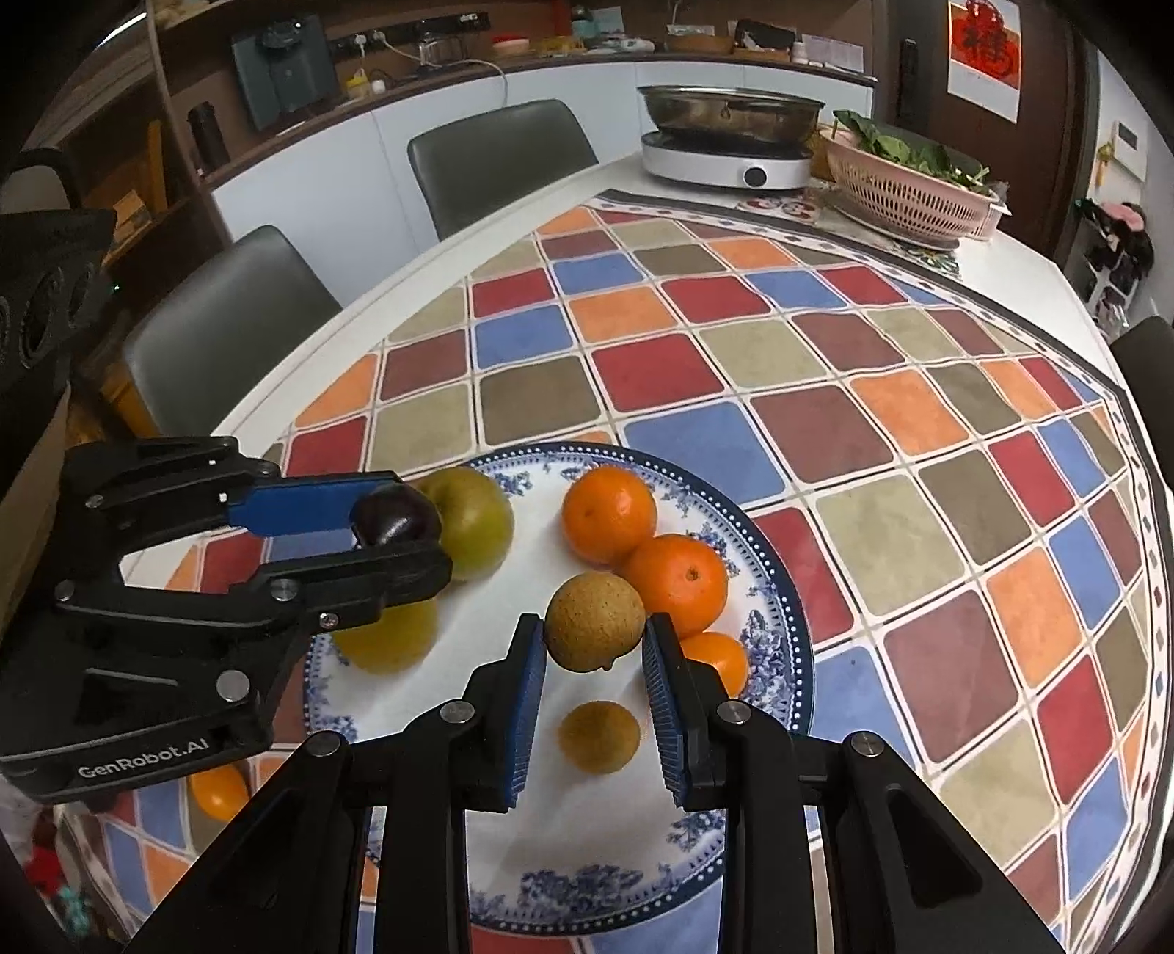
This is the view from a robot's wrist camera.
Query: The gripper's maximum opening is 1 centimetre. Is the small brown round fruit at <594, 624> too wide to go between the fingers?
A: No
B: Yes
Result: B
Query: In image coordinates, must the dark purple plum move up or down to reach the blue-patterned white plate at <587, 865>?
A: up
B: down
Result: B
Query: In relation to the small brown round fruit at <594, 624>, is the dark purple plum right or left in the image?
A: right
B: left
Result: B
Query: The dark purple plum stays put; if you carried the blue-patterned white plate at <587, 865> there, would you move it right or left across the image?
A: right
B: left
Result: B
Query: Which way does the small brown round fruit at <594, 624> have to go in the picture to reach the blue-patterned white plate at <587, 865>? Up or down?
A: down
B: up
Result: A
